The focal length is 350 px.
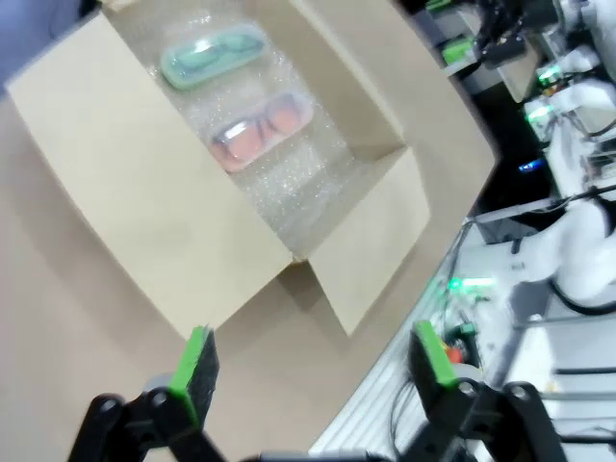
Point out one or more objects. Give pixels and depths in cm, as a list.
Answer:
- mint case (213, 54): 40.0 cm

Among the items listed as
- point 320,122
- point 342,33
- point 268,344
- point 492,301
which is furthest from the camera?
point 492,301

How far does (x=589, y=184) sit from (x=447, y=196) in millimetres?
2680

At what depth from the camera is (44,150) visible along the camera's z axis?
0.251 meters

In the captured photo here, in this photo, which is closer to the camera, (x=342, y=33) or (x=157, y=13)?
(x=157, y=13)

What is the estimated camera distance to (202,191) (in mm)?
308

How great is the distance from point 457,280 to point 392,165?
0.593 m

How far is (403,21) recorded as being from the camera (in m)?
0.771

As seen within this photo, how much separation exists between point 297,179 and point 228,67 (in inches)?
7.31

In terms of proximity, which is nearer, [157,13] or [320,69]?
[157,13]

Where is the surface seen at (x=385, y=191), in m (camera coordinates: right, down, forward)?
(0.088, -0.072, 0.422)

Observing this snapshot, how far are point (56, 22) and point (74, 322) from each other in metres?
1.288

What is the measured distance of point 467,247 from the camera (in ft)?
3.089

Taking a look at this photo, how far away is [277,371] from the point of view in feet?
1.371

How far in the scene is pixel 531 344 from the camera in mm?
1150

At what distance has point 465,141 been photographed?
79.3cm

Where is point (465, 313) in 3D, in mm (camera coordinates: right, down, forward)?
(434, 186, 927)

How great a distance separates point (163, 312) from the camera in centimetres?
29.5
